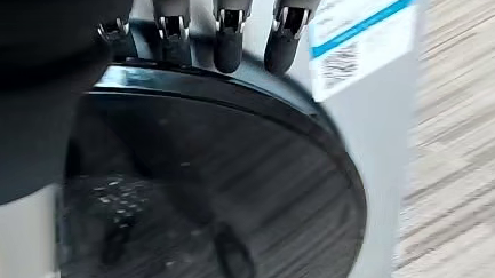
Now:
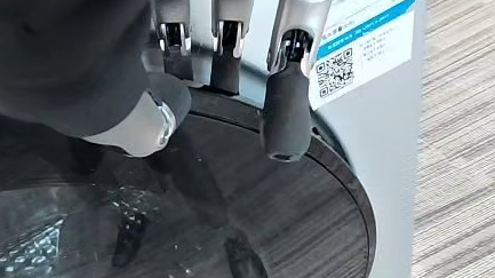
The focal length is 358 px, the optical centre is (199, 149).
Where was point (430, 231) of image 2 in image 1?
[408, 213]
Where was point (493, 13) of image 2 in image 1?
[468, 0]
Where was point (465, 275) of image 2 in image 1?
[441, 253]
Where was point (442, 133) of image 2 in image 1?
[421, 118]
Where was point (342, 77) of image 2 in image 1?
[345, 69]
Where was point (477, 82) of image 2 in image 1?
[453, 68]
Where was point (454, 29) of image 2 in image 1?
[431, 15]
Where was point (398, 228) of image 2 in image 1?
[387, 212]
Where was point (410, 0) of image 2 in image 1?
out of view
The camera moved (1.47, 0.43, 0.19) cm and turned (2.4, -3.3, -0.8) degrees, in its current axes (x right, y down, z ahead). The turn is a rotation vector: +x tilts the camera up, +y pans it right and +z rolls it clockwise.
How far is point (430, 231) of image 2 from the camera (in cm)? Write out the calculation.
In image 1: (408, 213)
Lens distortion: small
Corrected for the turn = (408, 213) rotated by (-2.4, 3.3, 0.8) degrees = (438, 234)
Parallax in x = 438 − 430 = 8 px, too small to triangulate
Estimated depth ≈ 59.3 cm
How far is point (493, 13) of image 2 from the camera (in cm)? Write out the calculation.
In image 1: (468, 0)
Lens distortion: small
Corrected for the turn = (468, 0) rotated by (-2.4, 3.3, 0.8) degrees = (499, 15)
Parallax in x = 499 − 493 = 6 px, too small to triangulate
Estimated depth ≈ 89.3 cm
